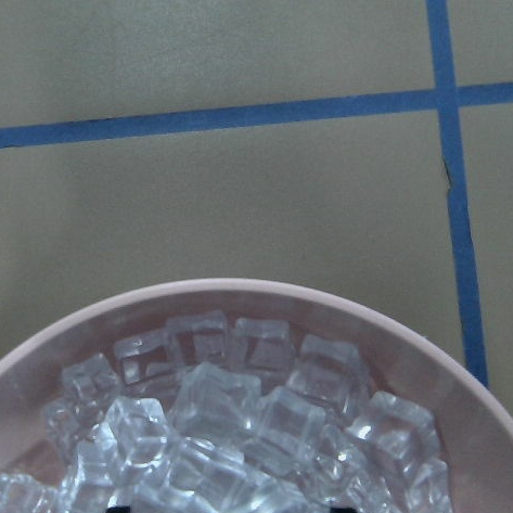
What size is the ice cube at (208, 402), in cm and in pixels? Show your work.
Actual size ≈ 2.9 cm
Edge pixels: (178, 393), (255, 416)
Size in the image = √((255 - 178)² + (416 - 393)²) = 80 px
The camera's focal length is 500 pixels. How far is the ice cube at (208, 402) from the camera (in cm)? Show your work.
Distance = focal length · actual size / size in the image = 500 · 2.9 / 80 = 18.1 cm
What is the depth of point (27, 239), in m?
0.24
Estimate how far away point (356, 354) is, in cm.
17.9
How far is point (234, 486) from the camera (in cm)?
17.9
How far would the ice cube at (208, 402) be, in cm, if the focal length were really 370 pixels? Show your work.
Distance = focal length · actual size / size in the image = 370 · 2.9 / 80 = 13.4 cm
